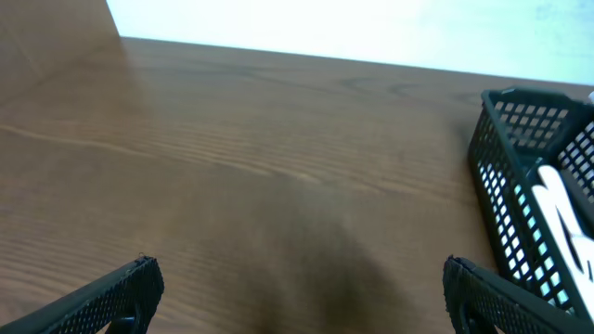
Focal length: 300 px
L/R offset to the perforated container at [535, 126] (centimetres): right by 29.2
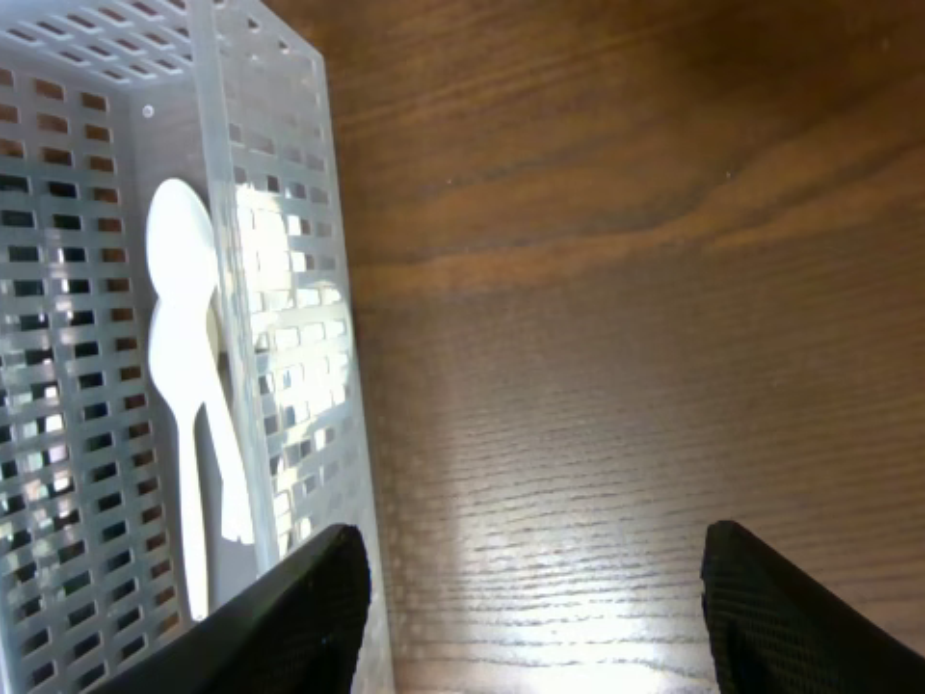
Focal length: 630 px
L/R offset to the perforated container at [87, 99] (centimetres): left by 20.1
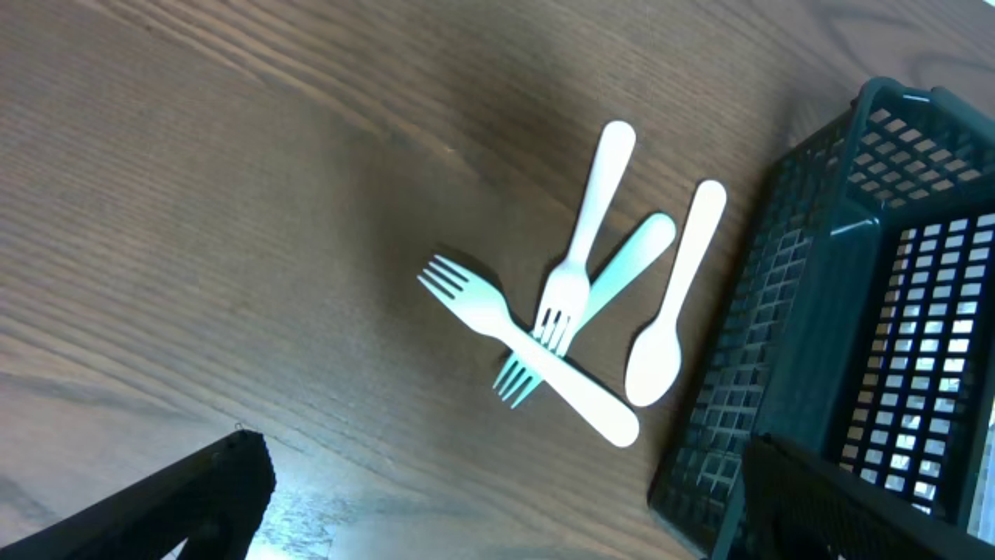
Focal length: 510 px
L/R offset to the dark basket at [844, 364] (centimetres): right by 23.4
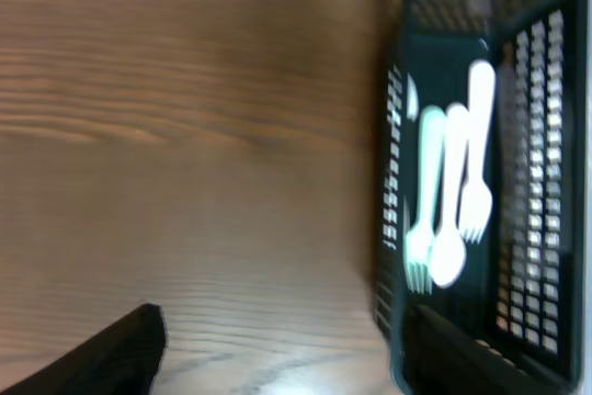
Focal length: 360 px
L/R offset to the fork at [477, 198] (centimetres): right by 17.0
